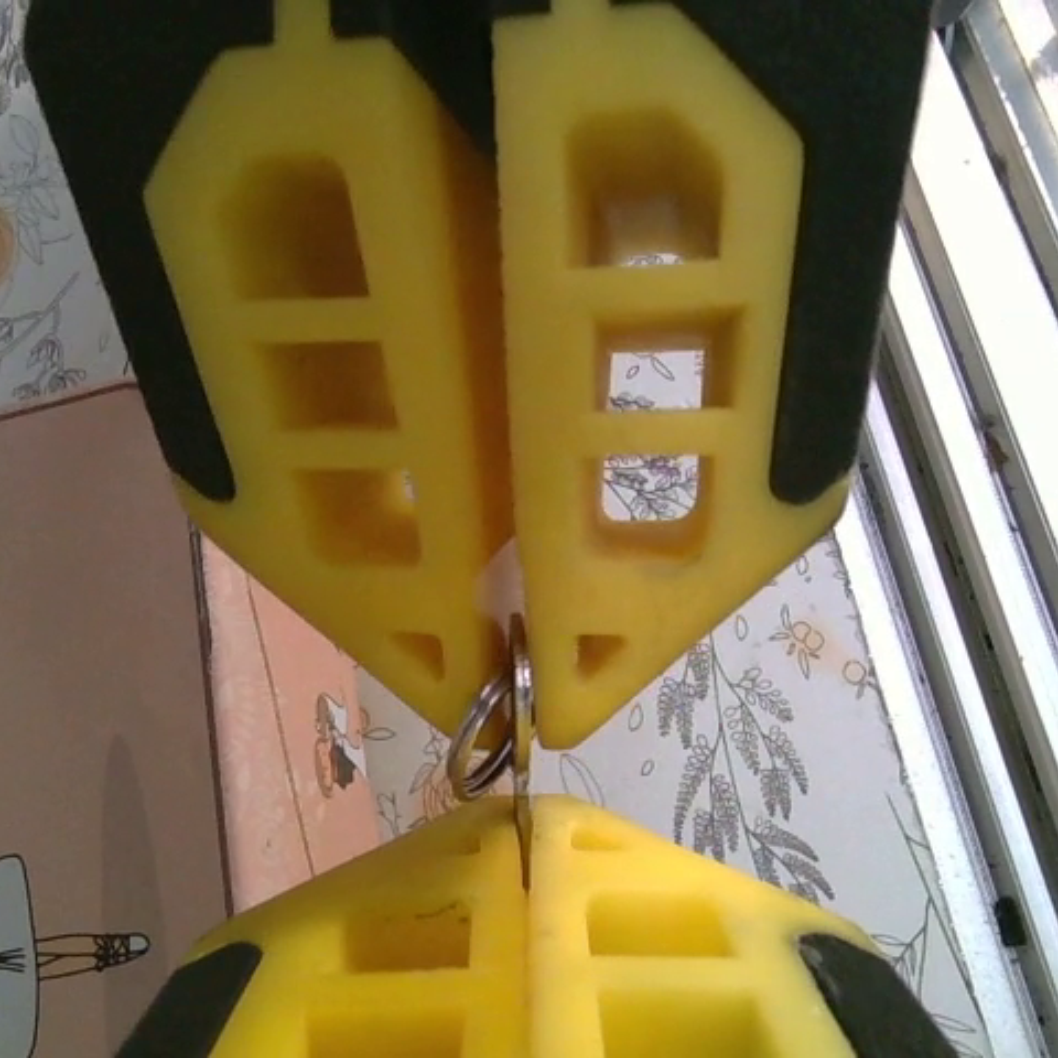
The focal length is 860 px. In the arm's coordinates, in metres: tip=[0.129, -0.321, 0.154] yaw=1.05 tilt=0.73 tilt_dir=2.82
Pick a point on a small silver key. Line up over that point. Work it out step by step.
Small silver key: pixel (523, 739)
Where the gripper would land: (621, 793)
Gap right in the picture ≈ 0.002 m
Gap up in the picture ≈ 0.010 m
Picture right, in the arm's axes = (cos(yaw), sin(yaw)) = (cos(1.05), sin(1.05)) = (0.498, 0.867)
Picture up, in the arm's axes = (-sin(yaw), cos(yaw)) = (-0.867, 0.498)
Move = gap right × picture right + gap up × picture up = 0.002 × (0.498, 0.867) + 0.010 × (-0.867, 0.498) = (-0.008, 0.007) m
New position = tip + move = (0.129, -0.321) + (-0.008, 0.007) = (0.121, -0.314) m
Distance to move = √((-0.008)² + 0.007²) = 0.011 m
Lined up before moving (within 0.02 m)? 0.011 < 0.02, so yes
